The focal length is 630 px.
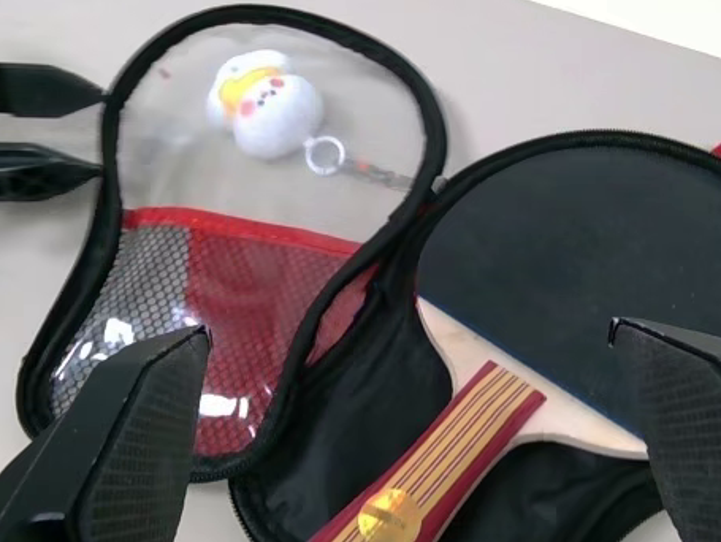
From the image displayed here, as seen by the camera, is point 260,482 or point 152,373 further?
point 260,482

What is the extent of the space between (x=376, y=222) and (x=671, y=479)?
233 millimetres

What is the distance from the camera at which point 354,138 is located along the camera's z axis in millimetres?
350

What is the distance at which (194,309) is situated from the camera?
0.269m

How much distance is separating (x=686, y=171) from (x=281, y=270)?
0.210m

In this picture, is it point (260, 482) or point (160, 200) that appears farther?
point (160, 200)

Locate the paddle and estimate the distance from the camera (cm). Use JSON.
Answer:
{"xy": [593, 308], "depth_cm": 27.2}

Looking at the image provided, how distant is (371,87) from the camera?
37.5cm

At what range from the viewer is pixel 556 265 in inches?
11.27

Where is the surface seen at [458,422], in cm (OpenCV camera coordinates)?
(3.6, 5.6, 22.8)

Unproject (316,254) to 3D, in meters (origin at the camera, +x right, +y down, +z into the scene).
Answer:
(-0.020, -0.007, 0.283)

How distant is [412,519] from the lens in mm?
202

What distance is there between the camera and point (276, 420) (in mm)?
238

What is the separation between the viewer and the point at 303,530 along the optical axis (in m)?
0.219

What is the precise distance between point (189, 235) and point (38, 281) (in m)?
0.082

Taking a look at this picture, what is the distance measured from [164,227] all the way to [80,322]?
0.057m

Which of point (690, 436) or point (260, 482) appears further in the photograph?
point (260, 482)

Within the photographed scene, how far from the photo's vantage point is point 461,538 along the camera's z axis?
0.215m
